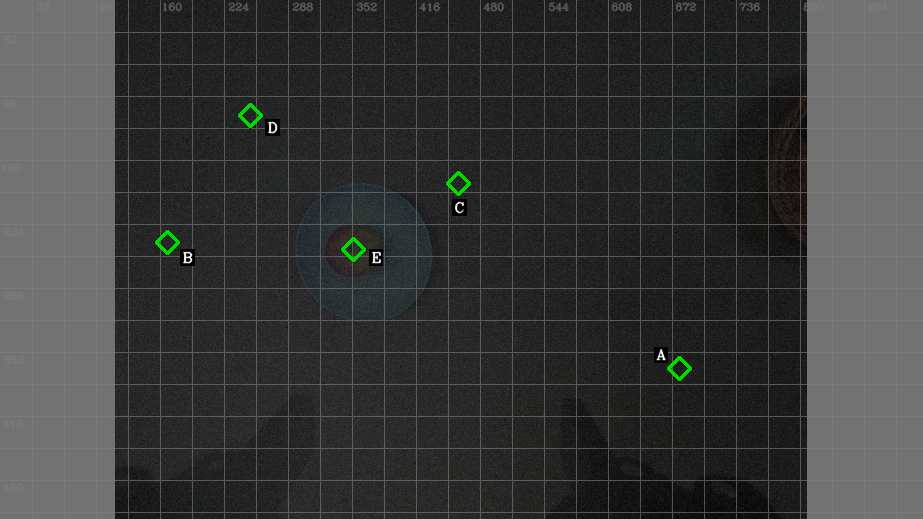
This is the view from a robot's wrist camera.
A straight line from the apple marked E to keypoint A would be 0.50 m long.
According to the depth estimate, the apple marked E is 0.56 m from the camera.
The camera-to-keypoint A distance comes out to 0.61 m.
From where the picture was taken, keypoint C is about 0.59 m away.
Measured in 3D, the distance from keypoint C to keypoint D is 0.31 m.
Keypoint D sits 0.60 m from the camera.
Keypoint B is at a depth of 0.64 m.
